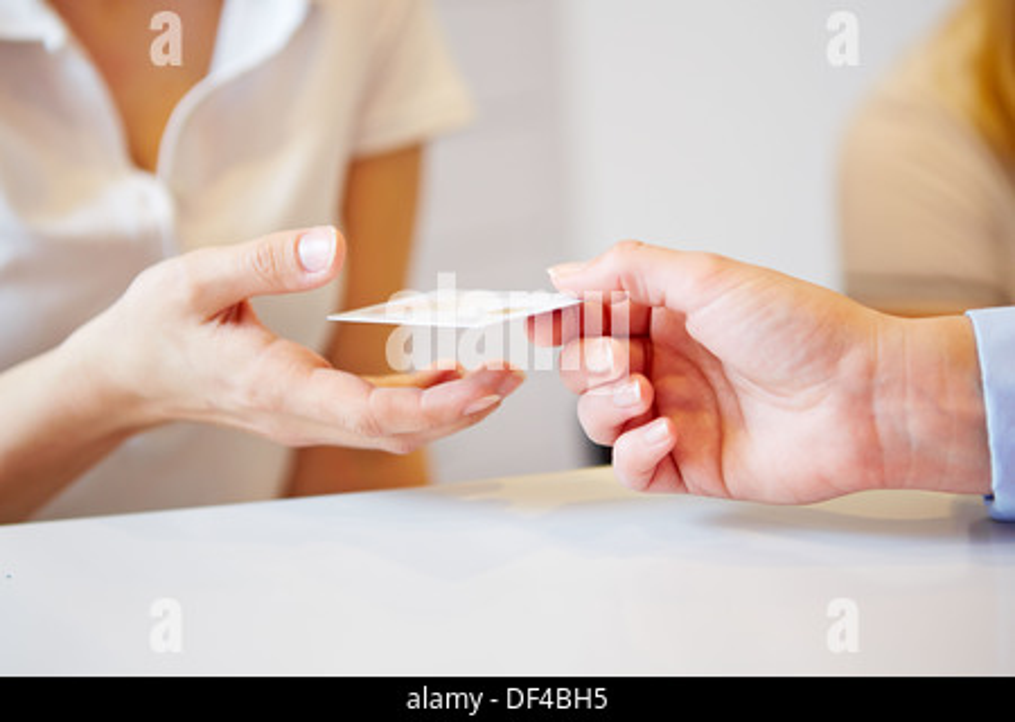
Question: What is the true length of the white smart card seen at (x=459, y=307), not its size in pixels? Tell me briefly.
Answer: Tip to tip, the white smart card seen at (x=459, y=307) measures about 83 mm.

